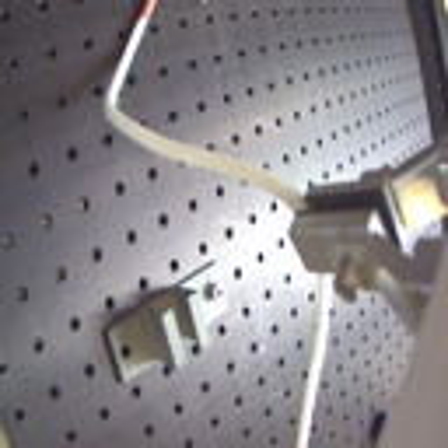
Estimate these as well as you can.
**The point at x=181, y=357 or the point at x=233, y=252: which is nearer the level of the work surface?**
The point at x=233, y=252 is lower.

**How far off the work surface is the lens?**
The camera is at 224 millimeters.

